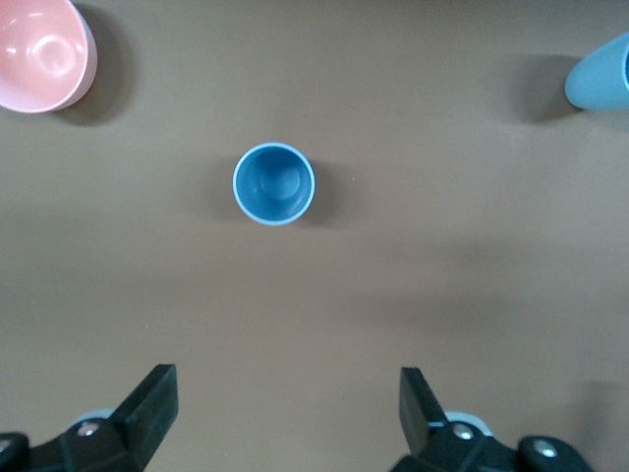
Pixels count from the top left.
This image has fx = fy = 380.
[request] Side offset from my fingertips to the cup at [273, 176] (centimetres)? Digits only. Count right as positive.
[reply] -3.9
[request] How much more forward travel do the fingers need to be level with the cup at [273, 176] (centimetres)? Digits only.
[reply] 31.9
